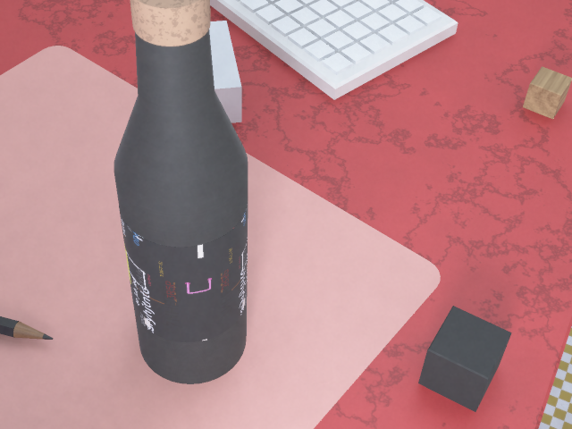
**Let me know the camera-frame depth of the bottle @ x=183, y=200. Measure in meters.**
0.381 m

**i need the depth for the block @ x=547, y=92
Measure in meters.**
0.631 m

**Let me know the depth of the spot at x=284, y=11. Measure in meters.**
0.692 m

